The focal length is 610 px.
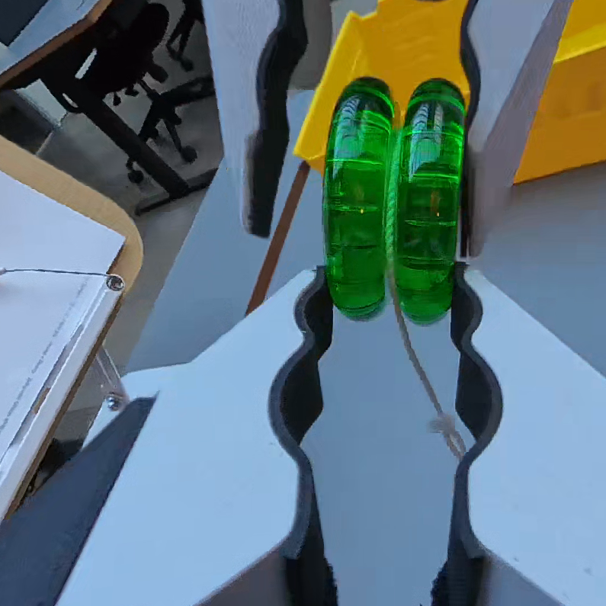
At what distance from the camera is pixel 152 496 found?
0.081 metres

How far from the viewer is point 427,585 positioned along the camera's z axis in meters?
0.340

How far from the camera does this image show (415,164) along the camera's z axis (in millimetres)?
121

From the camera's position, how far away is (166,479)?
0.083 meters

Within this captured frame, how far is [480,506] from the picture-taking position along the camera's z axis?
0.072m

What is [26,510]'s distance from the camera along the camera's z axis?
8.2 centimetres
